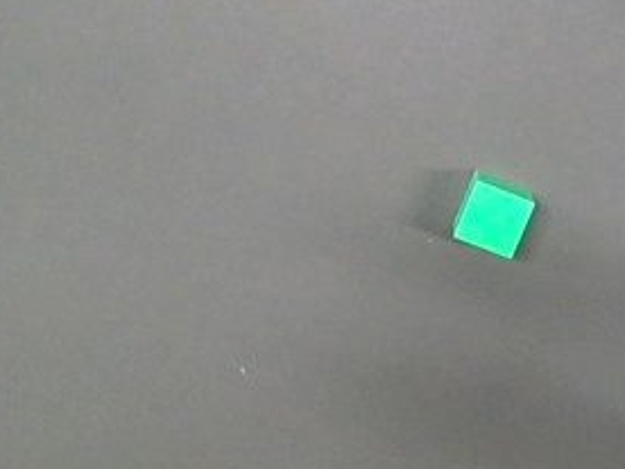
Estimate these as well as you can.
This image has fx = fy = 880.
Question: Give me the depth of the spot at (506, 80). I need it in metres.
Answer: 0.49 metres

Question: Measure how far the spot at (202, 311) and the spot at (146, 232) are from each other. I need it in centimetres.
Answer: 6 centimetres

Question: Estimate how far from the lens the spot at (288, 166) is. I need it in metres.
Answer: 0.53 metres

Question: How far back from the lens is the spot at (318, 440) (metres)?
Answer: 0.56 metres

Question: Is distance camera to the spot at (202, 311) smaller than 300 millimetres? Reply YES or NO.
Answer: NO

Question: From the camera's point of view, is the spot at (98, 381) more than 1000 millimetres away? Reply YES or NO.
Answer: NO

